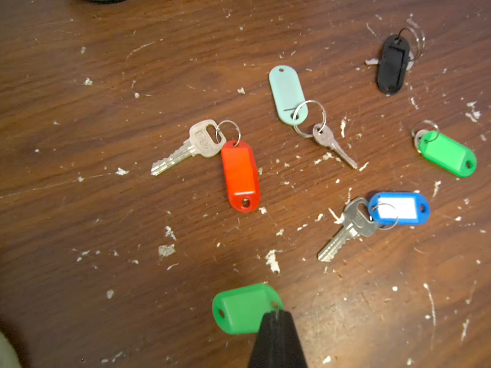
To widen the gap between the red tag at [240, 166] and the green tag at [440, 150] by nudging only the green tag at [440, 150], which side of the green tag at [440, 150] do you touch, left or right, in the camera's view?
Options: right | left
left
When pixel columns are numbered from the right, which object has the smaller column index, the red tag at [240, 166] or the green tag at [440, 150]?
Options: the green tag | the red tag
the green tag
